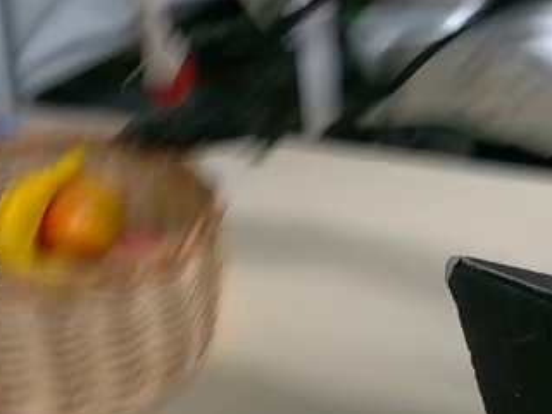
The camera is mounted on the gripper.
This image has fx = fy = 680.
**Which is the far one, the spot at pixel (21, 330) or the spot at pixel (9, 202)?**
the spot at pixel (9, 202)

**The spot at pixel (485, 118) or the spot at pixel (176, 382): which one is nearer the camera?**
the spot at pixel (485, 118)

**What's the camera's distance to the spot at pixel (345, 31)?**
about 0.338 meters

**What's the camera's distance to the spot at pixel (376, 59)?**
about 0.332 meters

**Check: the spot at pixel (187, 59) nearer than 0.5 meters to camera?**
yes

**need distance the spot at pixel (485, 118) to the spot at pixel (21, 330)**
about 0.237 meters

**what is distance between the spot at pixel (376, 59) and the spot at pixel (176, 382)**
about 0.205 meters

